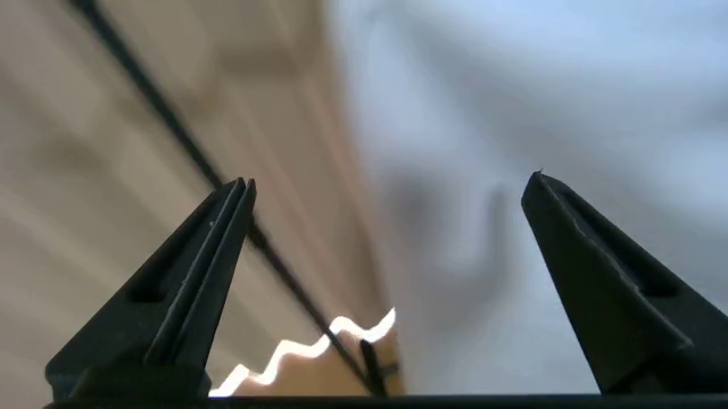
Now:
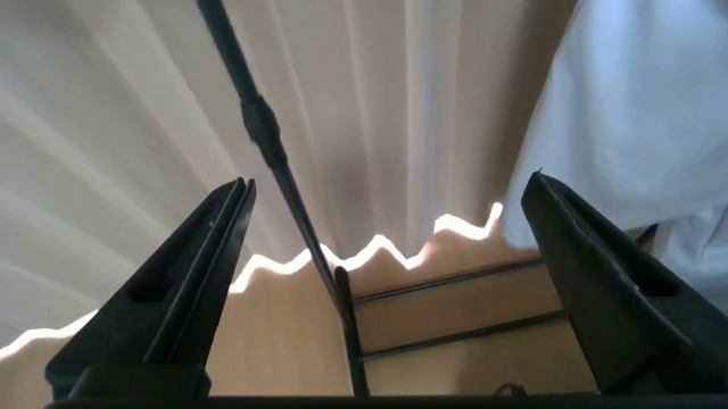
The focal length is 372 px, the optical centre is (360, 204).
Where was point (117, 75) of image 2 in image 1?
[126, 189]
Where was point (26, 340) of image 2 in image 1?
out of view
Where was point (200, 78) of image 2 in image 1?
[193, 180]
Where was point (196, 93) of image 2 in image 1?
[191, 193]
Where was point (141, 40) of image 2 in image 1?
[142, 158]
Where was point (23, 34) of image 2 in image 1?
[53, 170]
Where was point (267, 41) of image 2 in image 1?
[242, 140]
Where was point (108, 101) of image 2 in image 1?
[121, 211]
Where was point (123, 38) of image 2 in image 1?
[127, 158]
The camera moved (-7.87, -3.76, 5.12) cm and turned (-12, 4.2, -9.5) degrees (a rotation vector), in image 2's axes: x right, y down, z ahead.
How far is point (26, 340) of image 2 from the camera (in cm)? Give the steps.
In image 1: out of view, so can't triangulate
Depth by eye ≈ 116.5 cm
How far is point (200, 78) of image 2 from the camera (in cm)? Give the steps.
In image 1: (193, 180)
Lens distortion: small
Corrected for the turn = (193, 180) rotated by (12, -4.2, 9.5) degrees = (164, 65)
Shift in x = 164 − 200 = -36 px
Pixels from centre = 164 − 360 = -196 px
Depth = (focal length × move right − pixels from centre × move ahead) / shift = (372 × (-7.87) − (-196) × 5.12) / (-36) = (-2927.64 − (-1003.52)) / (-36) = -1924.12 / (-36) = 53.4 cm
